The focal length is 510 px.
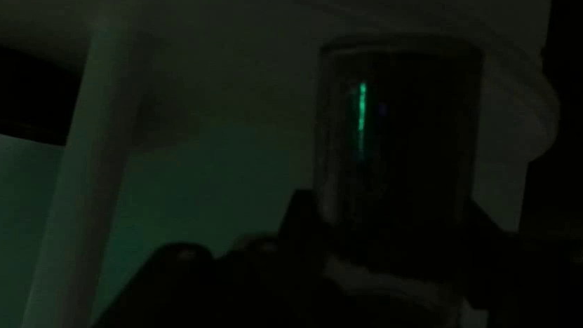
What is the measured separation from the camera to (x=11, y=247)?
495 mm

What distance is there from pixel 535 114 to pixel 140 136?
34.3 centimetres

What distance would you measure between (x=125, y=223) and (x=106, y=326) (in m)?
0.408

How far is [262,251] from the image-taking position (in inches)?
4.93

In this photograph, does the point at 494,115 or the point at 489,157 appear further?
the point at 489,157

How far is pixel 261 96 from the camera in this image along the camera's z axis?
14.73 inches

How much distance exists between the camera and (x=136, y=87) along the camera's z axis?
0.280m

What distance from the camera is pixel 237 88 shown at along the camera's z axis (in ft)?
1.194

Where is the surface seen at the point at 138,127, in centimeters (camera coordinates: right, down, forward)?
(-14.7, -3.5, 49.2)

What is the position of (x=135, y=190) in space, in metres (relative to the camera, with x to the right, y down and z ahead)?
(-0.149, 0.025, 0.486)

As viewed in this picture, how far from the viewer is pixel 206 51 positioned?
0.958ft

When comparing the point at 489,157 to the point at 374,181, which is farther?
the point at 489,157

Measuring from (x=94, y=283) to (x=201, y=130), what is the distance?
23.9 centimetres

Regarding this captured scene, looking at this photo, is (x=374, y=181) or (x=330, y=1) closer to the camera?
(x=374, y=181)

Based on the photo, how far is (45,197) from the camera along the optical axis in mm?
497

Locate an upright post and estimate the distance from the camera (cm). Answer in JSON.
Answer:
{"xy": [88, 146], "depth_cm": 26.2}

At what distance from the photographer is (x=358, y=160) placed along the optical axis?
140mm

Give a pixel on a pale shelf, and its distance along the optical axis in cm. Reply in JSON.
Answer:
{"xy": [221, 5], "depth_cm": 22.5}

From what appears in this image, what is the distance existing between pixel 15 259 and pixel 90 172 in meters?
0.297

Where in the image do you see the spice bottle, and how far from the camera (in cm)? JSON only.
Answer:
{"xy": [397, 132], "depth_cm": 13.6}
